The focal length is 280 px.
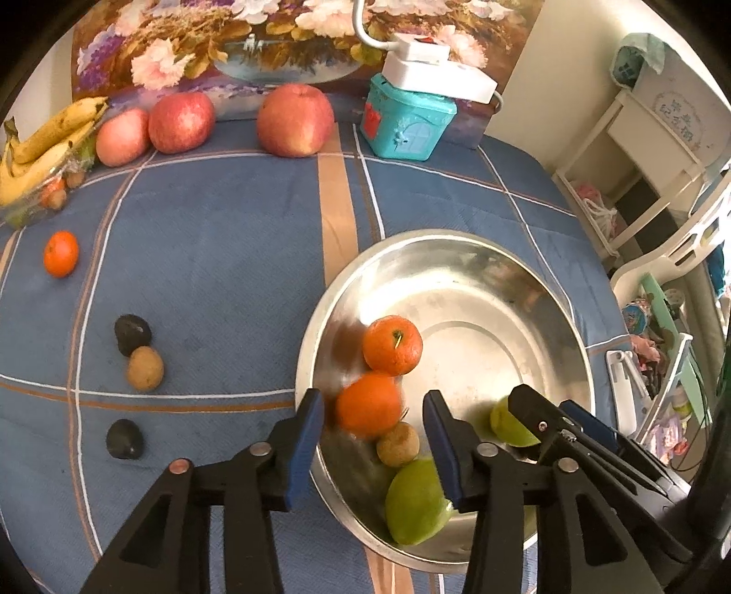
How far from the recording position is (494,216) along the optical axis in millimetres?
268

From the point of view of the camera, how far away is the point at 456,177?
0.280 m

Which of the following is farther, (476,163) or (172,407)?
(476,163)

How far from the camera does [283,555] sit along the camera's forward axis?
112mm

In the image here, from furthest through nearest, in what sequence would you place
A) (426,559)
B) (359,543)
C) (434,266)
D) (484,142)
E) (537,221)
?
(484,142)
(537,221)
(434,266)
(359,543)
(426,559)

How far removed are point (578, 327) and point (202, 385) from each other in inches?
12.92

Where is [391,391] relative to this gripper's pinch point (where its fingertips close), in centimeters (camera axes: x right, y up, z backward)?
(1.1, -0.1, -0.9)

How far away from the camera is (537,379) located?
0.201m

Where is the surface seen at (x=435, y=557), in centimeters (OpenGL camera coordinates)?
(3.5, -12.6, -10.8)

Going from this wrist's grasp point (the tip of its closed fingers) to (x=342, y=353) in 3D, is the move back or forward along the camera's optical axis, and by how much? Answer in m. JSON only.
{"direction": "forward", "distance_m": 0.030}

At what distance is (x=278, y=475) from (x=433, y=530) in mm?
92

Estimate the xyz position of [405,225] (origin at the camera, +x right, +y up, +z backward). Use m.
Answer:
(0.029, 0.076, -0.214)

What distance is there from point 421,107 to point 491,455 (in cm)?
27.3

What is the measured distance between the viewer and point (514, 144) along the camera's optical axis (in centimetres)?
39.9

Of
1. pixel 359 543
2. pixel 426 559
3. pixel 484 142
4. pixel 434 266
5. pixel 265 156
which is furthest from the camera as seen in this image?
pixel 484 142

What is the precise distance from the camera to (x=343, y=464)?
0.431 feet

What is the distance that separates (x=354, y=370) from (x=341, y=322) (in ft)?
0.099

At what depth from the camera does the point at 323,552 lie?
0.119m

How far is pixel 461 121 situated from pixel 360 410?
1.223 feet

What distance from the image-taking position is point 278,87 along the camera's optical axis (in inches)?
7.14

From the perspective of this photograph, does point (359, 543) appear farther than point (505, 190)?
No

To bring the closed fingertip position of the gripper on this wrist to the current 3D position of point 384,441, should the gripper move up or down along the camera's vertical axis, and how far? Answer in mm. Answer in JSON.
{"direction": "down", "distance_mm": 30}

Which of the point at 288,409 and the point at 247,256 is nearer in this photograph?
the point at 288,409

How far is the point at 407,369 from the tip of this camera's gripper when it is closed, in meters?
0.034

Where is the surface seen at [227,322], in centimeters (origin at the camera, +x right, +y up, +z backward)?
(-8.7, -0.1, -15.6)

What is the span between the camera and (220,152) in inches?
8.26

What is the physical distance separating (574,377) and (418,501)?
17.1 cm
